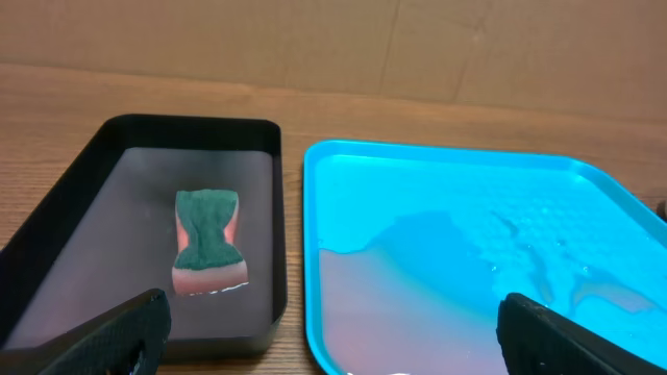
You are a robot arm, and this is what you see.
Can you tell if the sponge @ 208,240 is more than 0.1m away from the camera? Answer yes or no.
yes
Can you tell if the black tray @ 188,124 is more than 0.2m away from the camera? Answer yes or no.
yes
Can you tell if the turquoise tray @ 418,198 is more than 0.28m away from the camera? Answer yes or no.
yes
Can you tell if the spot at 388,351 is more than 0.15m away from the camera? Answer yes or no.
yes
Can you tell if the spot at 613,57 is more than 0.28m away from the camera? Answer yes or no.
yes
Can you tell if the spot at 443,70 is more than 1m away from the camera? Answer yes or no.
no
